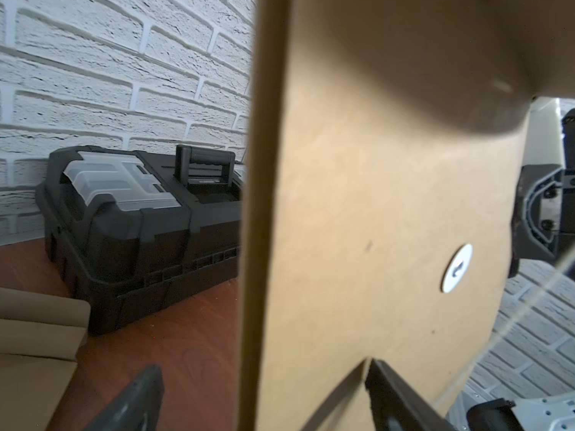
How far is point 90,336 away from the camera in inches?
12.65

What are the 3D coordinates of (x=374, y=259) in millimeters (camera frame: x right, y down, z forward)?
(26, 13, 82)

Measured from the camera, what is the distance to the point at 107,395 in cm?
28.2

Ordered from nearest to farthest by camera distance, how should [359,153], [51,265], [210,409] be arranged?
[359,153], [210,409], [51,265]

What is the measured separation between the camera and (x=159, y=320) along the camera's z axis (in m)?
0.388

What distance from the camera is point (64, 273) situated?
34.7cm

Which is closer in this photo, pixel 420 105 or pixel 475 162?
pixel 420 105

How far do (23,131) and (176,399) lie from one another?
1.362ft

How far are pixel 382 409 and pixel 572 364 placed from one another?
833 mm

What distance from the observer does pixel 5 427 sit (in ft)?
0.666

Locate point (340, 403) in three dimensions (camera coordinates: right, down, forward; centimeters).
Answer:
(1.9, 6.4, 9.3)

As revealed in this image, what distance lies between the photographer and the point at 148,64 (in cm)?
44.8

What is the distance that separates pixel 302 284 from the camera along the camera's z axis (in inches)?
2.45

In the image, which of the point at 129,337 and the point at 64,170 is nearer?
the point at 64,170

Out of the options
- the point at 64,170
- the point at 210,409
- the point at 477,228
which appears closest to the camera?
the point at 477,228

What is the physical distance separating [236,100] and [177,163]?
35.8 cm

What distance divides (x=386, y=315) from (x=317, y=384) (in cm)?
3.6

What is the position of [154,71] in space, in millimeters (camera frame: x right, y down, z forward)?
(-245, -247, 463)

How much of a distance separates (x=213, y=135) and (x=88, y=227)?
460 millimetres

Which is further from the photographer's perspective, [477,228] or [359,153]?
[477,228]

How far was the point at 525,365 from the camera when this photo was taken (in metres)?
0.640

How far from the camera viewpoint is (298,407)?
7.6 centimetres

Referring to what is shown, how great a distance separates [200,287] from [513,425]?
0.502 metres
